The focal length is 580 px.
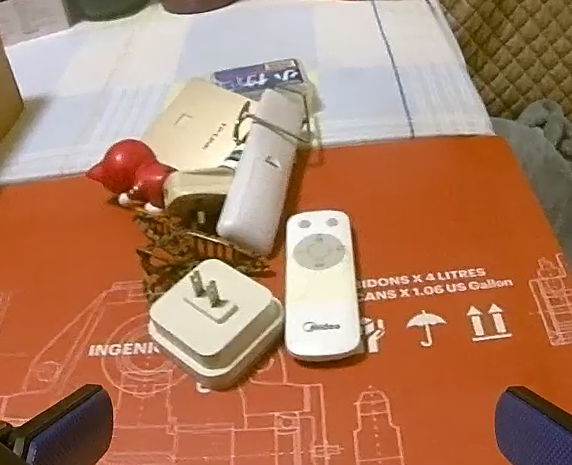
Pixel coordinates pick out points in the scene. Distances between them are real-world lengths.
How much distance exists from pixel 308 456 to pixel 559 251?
8.53 inches

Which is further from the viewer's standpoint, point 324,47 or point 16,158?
point 324,47

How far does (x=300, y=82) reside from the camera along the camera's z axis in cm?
49.6

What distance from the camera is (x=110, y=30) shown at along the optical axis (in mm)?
707

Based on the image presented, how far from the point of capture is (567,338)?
1.028 feet

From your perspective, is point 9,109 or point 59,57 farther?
point 59,57

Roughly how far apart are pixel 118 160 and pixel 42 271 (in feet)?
0.329

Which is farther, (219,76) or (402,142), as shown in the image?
(219,76)

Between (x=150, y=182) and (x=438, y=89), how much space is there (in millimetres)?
278

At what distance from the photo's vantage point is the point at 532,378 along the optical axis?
298mm

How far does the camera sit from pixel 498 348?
0.317 meters

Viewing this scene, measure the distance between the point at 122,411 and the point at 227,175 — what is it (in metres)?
0.176

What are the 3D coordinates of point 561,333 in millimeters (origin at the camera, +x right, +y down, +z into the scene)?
(162, 59, 316)

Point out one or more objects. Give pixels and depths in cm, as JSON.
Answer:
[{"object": "red mat", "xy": [228, 454], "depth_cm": 28.7}]

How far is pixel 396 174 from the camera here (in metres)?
0.442

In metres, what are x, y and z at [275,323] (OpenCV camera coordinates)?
(-0.006, 0.051, 0.328)

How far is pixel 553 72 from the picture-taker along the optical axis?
82.6 cm

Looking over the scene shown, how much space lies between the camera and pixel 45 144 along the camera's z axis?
1.731ft
